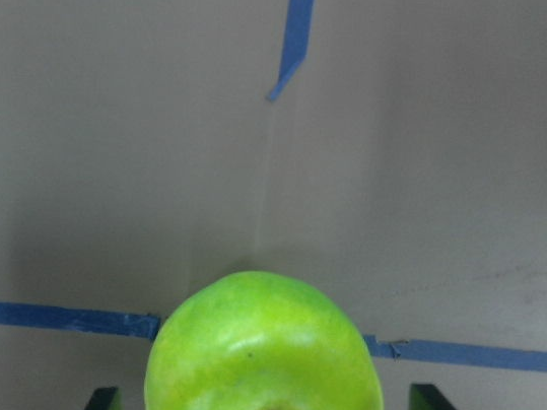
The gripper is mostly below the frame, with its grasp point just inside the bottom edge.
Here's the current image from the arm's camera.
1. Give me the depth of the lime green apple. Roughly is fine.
around 14 cm
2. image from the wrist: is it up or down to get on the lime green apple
up
